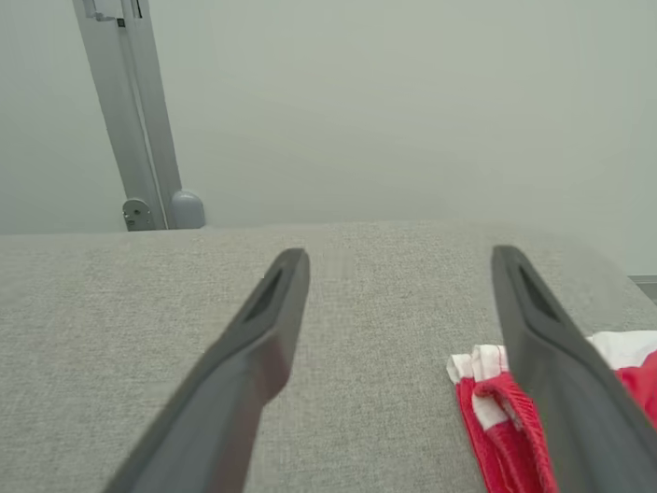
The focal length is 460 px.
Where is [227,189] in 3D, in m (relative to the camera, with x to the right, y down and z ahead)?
(-0.127, -0.073, 0.597)

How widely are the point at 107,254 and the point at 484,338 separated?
252mm

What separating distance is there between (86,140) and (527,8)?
0.528m

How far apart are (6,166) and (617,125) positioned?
757 millimetres

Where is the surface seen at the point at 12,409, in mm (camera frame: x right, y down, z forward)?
(-144, 74, 227)

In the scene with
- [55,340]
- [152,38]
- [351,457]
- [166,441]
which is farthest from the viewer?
[152,38]

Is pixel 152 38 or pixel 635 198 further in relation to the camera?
pixel 635 198

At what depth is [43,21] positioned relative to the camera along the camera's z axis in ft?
1.590

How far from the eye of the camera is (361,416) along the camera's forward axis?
0.746 ft

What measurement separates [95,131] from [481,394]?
514 mm

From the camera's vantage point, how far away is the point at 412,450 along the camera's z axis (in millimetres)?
214

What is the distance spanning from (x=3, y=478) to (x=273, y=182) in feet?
1.427

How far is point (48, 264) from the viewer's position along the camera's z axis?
1.032 feet

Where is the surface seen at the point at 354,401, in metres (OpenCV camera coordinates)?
(0.013, 0.077, 0.234)

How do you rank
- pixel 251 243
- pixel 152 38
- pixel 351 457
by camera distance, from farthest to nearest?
pixel 152 38, pixel 251 243, pixel 351 457

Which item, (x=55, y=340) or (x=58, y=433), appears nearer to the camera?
(x=58, y=433)

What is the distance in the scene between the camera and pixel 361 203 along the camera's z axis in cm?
61.6

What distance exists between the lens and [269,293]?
98 mm

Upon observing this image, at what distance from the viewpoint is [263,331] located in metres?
0.087

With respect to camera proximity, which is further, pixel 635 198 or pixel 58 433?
pixel 635 198

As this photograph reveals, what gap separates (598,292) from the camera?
305mm

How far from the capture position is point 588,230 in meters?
0.646

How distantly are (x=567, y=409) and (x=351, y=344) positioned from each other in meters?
0.199
